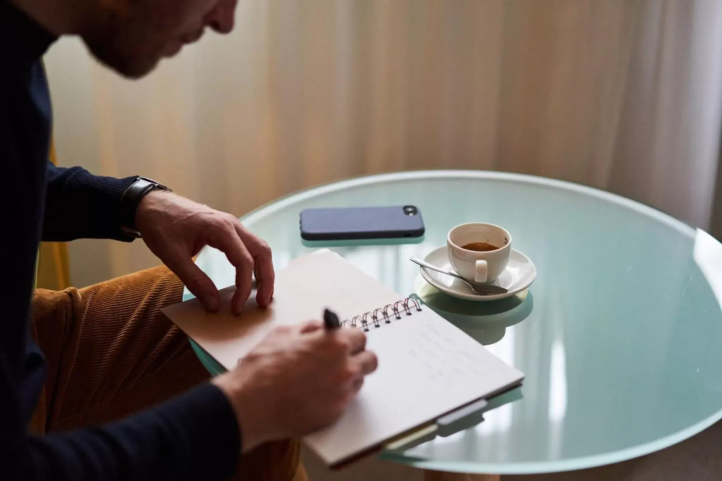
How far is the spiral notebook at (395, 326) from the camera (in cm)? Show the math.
Edges: (163, 311), (521, 378)
Real size across the view: about 39.6 cm
Size in pixels = sqrt((521 - 163)^2 + (378 - 311)^2) = 364 px
Focal length: about 750 px
Distance = focal length * real size / size in pixels = 750 * 39.6 / 364 = 81.6 cm
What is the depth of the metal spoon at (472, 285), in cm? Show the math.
Edges: (409, 260), (506, 293)
Real size across the view: about 12.7 cm
Size in pixels = sqrt((506 - 409)^2 + (293 - 260)^2) = 102 px
Distance = focal length * real size / size in pixels = 750 * 12.7 / 102 = 93.4 cm
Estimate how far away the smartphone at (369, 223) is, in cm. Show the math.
Edges: (300, 225), (423, 222)
Real size across the view: about 18.6 cm
Size in pixels = sqrt((423 - 300)^2 + (225 - 222)^2) = 123 px
Distance = focal length * real size / size in pixels = 750 * 18.6 / 123 = 113.4 cm
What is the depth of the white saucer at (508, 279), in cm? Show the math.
Edges: (420, 271), (535, 277)
Real size across the view: about 15.0 cm
Size in pixels = sqrt((535 - 420)^2 + (277 - 271)^2) = 115 px
Distance = focal length * real size / size in pixels = 750 * 15.0 / 115 = 97.8 cm
